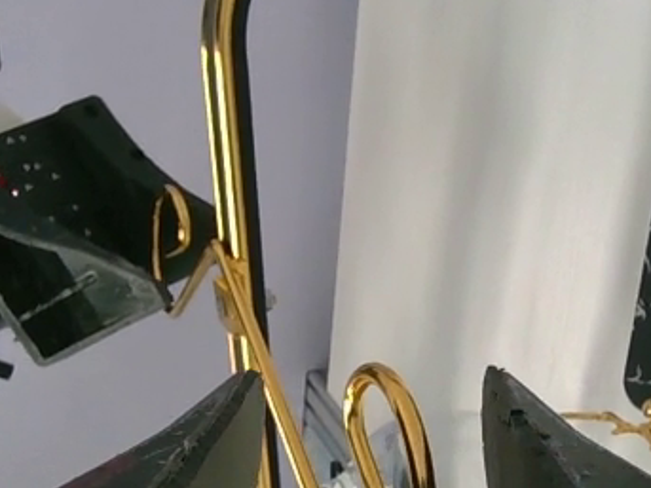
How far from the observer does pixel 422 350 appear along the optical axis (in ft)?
2.22

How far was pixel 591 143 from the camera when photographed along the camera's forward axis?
459mm

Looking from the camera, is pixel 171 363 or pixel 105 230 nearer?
pixel 105 230

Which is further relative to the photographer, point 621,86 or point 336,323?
point 336,323

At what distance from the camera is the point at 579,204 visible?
0.47m

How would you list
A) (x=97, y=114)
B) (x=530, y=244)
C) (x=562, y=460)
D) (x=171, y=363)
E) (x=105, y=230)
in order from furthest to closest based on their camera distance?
(x=171, y=363), (x=530, y=244), (x=97, y=114), (x=105, y=230), (x=562, y=460)

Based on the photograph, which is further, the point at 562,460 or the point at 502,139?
the point at 502,139

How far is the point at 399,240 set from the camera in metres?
0.72

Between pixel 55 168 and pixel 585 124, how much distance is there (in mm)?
311

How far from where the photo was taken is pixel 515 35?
532 mm

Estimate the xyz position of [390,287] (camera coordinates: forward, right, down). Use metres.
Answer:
(0.738, 0.065, 0.044)

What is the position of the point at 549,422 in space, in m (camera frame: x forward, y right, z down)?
(0.109, 0.034, 0.027)

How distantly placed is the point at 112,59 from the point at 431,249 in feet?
1.25

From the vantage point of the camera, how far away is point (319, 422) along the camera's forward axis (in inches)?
36.55

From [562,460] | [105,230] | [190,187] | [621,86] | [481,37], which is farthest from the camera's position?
[190,187]

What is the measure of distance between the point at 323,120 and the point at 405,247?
0.766 ft

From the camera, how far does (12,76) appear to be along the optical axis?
0.75 metres

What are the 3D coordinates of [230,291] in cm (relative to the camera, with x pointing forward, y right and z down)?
(22.2, -2.8, 1.4)

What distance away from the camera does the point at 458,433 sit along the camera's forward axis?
621mm

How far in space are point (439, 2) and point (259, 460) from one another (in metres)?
0.56

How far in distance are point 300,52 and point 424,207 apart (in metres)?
0.27

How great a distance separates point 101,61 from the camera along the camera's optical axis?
2.546 feet

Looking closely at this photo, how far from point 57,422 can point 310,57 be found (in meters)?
0.51
